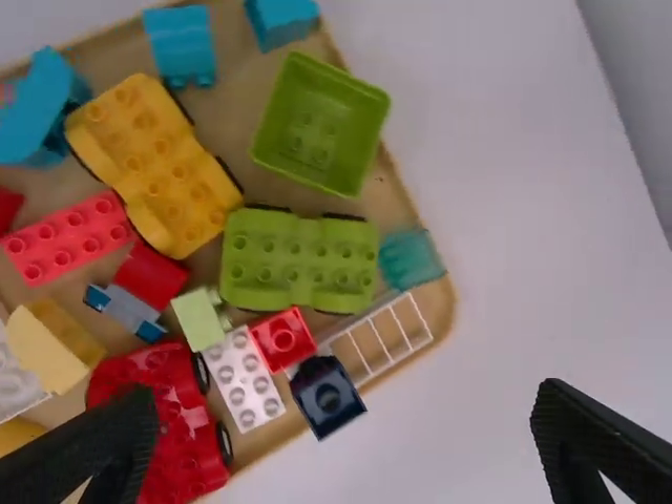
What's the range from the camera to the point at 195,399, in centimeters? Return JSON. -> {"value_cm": 23.4}
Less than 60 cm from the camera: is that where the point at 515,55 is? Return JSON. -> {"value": true}
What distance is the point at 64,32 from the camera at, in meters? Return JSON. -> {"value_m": 0.233}
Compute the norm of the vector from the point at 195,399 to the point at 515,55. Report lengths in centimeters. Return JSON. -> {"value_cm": 32.2}
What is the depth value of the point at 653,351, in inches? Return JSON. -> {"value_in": 13.8}
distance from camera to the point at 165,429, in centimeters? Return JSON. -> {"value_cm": 23.2}
